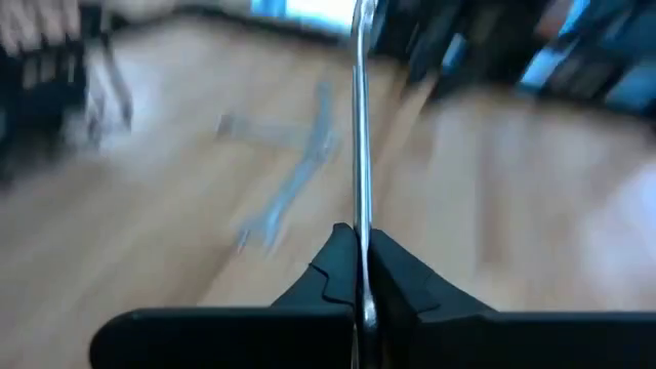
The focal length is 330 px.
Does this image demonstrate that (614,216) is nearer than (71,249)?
No

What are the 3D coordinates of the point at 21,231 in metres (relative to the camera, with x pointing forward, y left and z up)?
(0.211, 0.200, -0.028)

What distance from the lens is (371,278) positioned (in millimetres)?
86

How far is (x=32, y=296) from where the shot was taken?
0.180m

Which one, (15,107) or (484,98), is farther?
(484,98)

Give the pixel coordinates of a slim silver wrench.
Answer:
(358, 103)

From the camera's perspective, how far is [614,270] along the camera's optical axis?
24.5 cm

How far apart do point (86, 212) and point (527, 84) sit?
0.544 metres

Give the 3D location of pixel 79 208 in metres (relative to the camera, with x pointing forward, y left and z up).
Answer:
(0.231, 0.177, -0.015)

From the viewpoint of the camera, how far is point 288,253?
223mm

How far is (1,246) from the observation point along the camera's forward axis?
0.201 metres

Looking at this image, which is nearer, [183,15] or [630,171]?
[630,171]

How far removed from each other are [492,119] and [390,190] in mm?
214

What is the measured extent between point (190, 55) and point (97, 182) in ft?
0.892

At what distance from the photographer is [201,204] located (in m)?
0.248

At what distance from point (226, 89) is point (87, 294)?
0.891 ft

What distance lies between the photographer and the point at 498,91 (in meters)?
0.481

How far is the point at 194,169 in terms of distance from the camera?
0.908 ft
